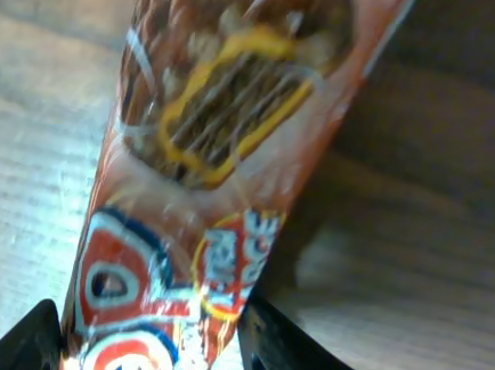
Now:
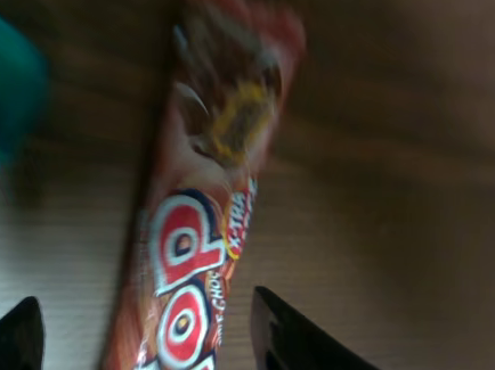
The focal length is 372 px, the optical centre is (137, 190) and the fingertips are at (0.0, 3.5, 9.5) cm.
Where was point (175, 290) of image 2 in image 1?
[103, 337]
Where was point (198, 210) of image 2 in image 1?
[132, 242]
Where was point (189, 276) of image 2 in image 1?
[131, 323]
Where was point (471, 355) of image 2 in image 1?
out of view
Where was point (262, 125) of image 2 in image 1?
[286, 111]
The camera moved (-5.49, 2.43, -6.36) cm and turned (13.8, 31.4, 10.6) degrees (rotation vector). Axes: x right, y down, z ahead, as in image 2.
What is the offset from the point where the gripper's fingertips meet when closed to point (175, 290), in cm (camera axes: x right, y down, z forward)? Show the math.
In image 1: (103, 337)
Lens distortion: small
With the camera's turn undone = (103, 337) rotated by (-13.8, -31.4, -10.6) degrees = (-112, 538)
Parallax in x = -112 - 175 = -287 px
Pixels from centre = -112 - 137 = -249 px
Depth = (focal length * move right - pixels from centre * move ahead) / parallax = (372 * (-5.49) - (-249) * (-6.36)) / (-287) = (-2042.28 - 1583.64) / (-287) = -3625.92 / (-287) = 12.6 cm
Right of the camera = (x - centre x) * depth / focal length = (175 - 137) * 12.6 / 372 = 1.3 cm
Down from the camera = (y - centre y) * depth / focal length = (290 - 190) * 12.6 / 372 = 3.4 cm
From the fingertips = (right, down, depth) - fingertips = (1.3, 3.4, 12.6) - (0.0, 3.5, 9.5) = (1.3, -0.1, 3.1) cm
Between the fingers? no
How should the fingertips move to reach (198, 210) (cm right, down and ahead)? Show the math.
In image 1: (132, 242)
Lens distortion: small
With the camera's turn undone = (132, 242) rotated by (-13.8, -31.4, -10.6) degrees = (-83, 382)
Parallax in x = -83 - 198 = -281 px
Pixels from centre = -83 - 137 = -220 px
Depth = (focal length * move right - pixels from centre * move ahead) / parallax = (372 * (-5.49) - (-220) * (-6.36)) / (-281) = (-2042.28 - 1399.2) / (-281) = -3441.48 / (-281) = 12.2 cm
Right of the camera = (x - centre x) * depth / focal length = (198 - 137) * 12.2 / 372 = 2.0 cm
Down from the camera = (y - centre y) * depth / focal length = (210 - 190) * 12.2 / 372 = 0.7 cm
From the fingertips = (right, down, depth) - fingertips = (2.0, 0.7, 12.2) - (0.0, 3.5, 9.5) = (2.0, -2.8, 2.7) cm
Between the fingers? no
